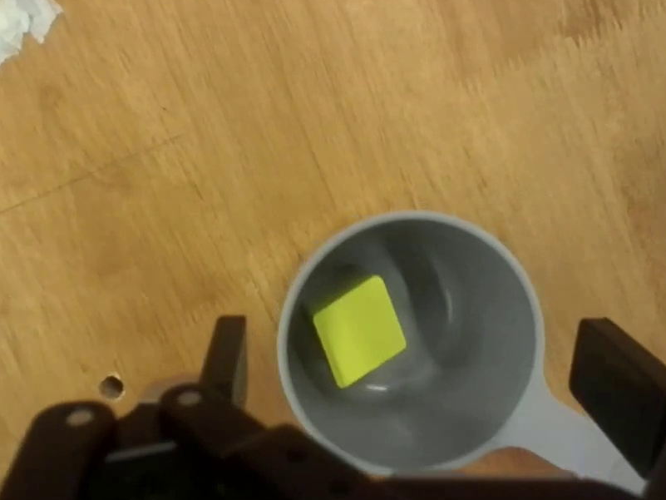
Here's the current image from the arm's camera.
Is the spot at x=98, y=486 more than 14 cm from where the picture was taken?
No.
From this vantage point, how far off is the yellow block seen at x=361, y=332? Measure in cm. Roughly is fine.
23 cm.
What depth does the camera see the spot at x=191, y=128 at? Measure in cm. Roughly is fine.
23 cm.
